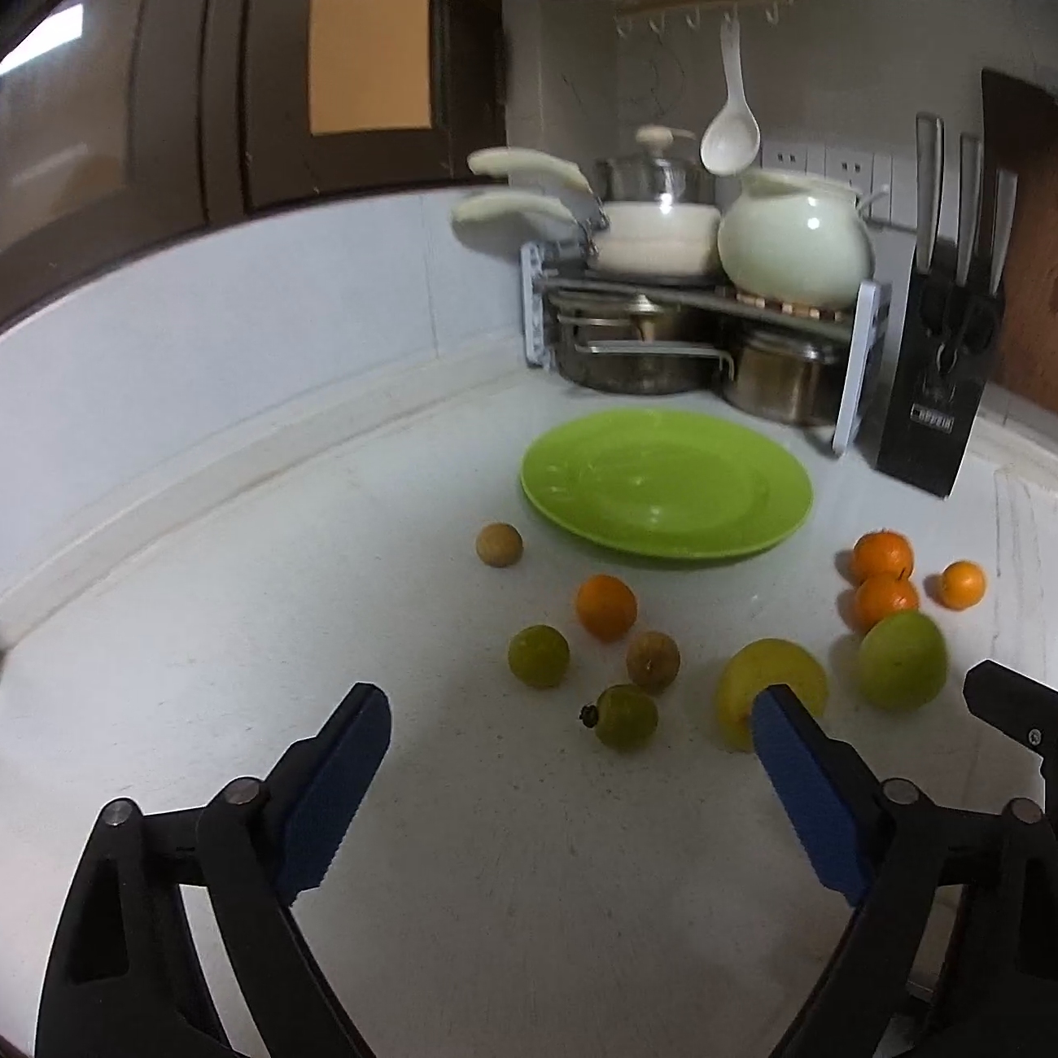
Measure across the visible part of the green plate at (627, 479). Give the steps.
Real span ≈ 21.9 cm
Edge pixels: (521, 467), (812, 500)
Span in pixels = √((812 - 521)² + (500 - 467)²) = 293 px
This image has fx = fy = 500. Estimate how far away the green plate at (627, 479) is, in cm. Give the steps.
Depth = focal length · real span / span in pixels = 500 · 21.9 / 293 = 37.4 cm
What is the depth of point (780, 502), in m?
0.34
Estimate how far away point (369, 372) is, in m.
0.48
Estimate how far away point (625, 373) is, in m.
0.53
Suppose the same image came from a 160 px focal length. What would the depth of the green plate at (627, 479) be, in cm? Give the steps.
Depth = focal length · real span / span in pixels = 160 · 21.9 / 293 = 12.0 cm
